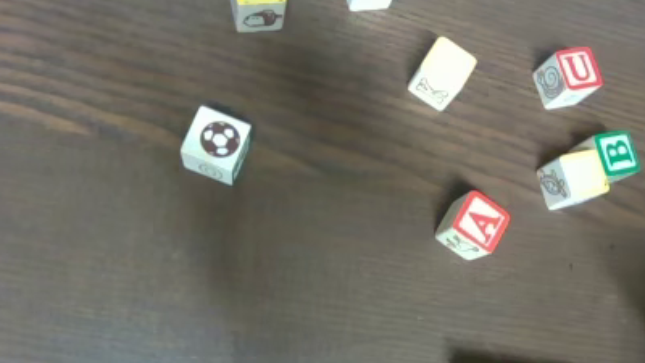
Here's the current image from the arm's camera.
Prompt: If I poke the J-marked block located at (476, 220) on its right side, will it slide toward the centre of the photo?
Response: Yes

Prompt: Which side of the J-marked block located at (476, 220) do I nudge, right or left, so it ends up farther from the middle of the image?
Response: Left

